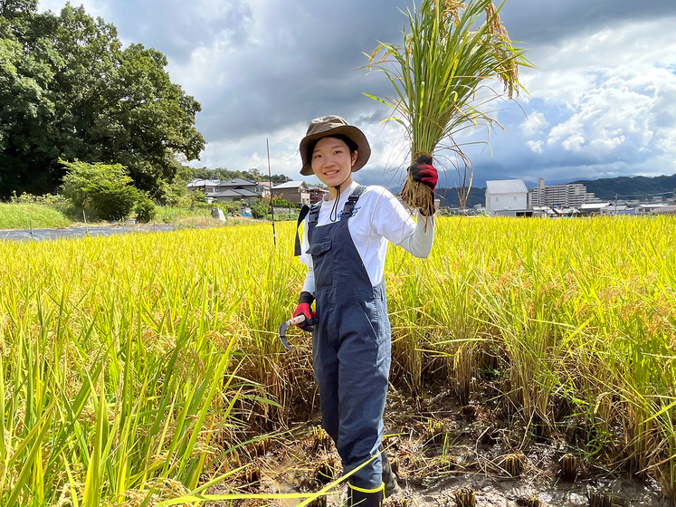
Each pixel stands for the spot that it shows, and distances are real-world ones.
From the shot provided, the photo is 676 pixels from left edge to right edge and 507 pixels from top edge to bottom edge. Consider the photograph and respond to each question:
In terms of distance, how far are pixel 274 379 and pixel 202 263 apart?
1182mm

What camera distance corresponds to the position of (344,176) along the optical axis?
1.55 m

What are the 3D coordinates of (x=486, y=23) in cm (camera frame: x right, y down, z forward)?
(57, -89, 146)

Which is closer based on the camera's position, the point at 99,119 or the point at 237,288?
the point at 237,288

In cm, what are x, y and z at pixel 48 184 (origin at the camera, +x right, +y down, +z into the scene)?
(-1920, -459, 2394)

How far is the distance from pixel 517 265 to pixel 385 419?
123 cm

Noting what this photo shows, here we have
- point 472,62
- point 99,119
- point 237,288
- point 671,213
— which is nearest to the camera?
point 472,62

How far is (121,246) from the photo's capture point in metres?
4.64

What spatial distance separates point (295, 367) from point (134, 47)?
34346 mm

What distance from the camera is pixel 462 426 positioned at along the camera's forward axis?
5.78 feet

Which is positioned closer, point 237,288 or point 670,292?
point 670,292

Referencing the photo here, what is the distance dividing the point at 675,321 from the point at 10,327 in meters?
2.58

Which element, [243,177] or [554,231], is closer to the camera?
[554,231]

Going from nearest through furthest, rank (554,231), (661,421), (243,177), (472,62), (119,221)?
(661,421) → (472,62) → (554,231) → (119,221) → (243,177)

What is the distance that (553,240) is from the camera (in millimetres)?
3555

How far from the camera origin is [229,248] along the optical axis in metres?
4.16

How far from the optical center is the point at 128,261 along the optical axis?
10.5 ft

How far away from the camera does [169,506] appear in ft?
2.26

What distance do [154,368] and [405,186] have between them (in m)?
1.11

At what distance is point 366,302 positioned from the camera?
4.48ft

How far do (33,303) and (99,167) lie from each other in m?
21.3

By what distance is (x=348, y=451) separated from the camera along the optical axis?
129 cm

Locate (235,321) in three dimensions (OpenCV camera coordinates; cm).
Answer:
(-39, 26, 138)
